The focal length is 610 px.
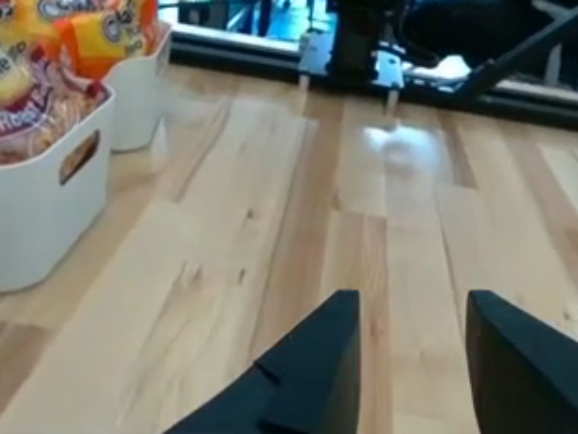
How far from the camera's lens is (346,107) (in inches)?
27.05

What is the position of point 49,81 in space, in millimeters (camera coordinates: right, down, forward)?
(-138, -79, 369)

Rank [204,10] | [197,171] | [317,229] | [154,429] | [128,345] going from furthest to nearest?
[204,10] → [197,171] → [317,229] → [128,345] → [154,429]

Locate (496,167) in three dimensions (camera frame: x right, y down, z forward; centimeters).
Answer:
(21.0, -5.0, 59.3)

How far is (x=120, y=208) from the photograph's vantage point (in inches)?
17.45

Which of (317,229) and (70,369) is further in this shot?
(317,229)

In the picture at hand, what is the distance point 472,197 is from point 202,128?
0.26 m

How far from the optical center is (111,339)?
32.9 cm

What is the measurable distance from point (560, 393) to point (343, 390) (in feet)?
0.09

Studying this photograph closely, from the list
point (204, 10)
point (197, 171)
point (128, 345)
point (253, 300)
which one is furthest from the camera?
point (204, 10)

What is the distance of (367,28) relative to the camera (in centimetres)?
70.2

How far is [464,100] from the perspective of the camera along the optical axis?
2.380 ft

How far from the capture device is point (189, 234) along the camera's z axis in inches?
16.68

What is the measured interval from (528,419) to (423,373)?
0.26 m

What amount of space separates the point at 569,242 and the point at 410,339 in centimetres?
20.9

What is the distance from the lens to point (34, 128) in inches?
13.32

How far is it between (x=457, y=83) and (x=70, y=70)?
0.46m

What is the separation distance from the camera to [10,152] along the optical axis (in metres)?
0.32

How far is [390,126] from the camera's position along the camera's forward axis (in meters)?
0.66

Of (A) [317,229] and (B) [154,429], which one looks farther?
(A) [317,229]

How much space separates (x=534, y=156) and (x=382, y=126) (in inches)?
6.61

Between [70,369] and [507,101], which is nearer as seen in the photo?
[70,369]

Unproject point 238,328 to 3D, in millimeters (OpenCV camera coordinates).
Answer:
(-27, 62, 346)
